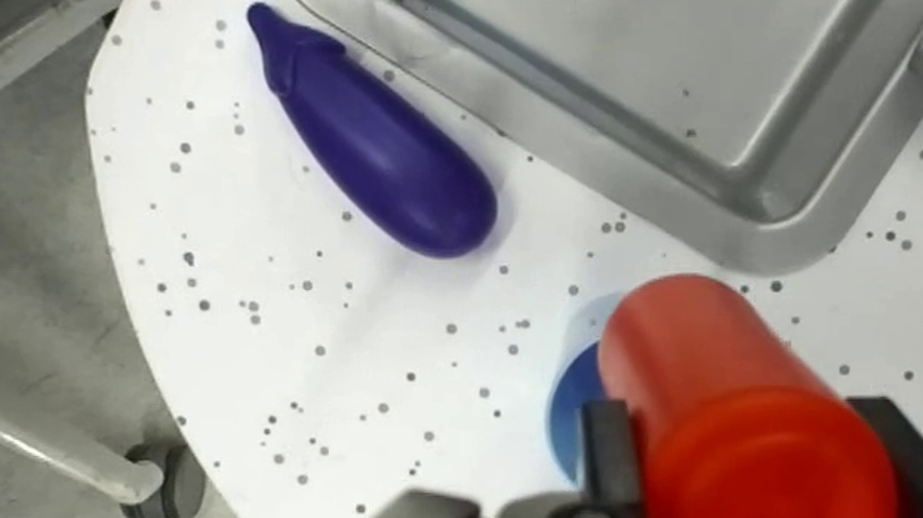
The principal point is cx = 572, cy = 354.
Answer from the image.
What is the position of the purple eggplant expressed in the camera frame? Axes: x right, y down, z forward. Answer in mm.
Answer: (-46, -52, 285)
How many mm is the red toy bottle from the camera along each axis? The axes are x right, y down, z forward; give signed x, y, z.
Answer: (24, 15, 140)
